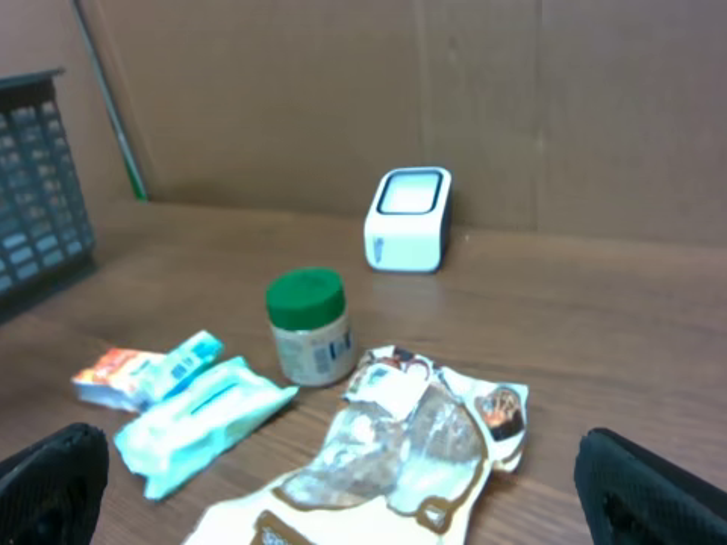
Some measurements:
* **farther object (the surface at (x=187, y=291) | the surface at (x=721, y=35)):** The surface at (x=187, y=291).
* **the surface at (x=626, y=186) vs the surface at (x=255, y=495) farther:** The surface at (x=626, y=186).
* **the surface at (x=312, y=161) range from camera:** 76.9 cm.
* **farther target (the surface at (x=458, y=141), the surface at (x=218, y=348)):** The surface at (x=458, y=141).
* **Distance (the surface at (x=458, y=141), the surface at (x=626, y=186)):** 20.0 cm.
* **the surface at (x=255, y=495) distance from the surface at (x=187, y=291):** 37.2 cm.
